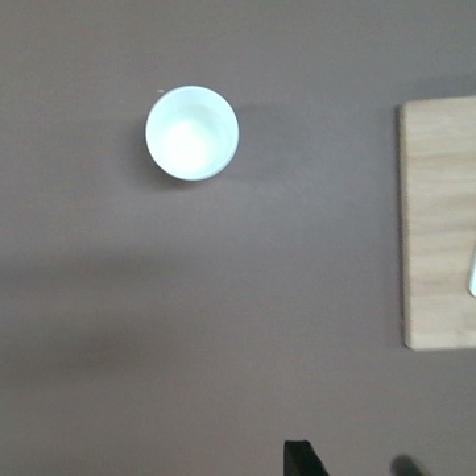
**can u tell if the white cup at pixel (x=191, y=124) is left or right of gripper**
Right

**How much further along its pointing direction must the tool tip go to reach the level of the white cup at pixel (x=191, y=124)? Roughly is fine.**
Around 14 in

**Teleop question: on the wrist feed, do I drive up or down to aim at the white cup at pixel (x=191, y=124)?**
Up

